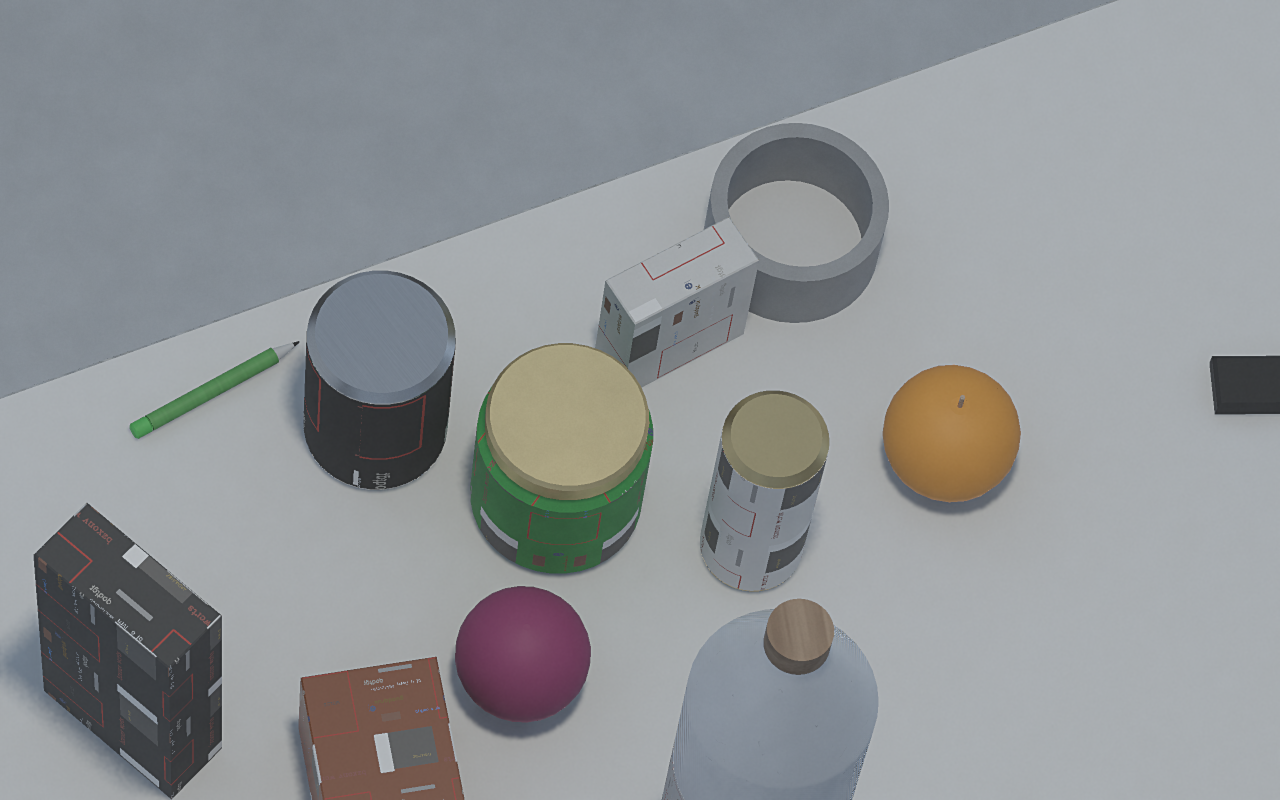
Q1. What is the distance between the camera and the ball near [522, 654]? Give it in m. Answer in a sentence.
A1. In camera coordinates, the ball near [522, 654] has a depth of 2.51m.

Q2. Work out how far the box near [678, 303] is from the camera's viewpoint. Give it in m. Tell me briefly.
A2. The camera depth at the box near [678, 303] is 2.58m.

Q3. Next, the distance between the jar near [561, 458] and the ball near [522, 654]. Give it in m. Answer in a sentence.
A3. The 3D distance between the jar near [561, 458] and the ball near [522, 654] comes to 0.10m.

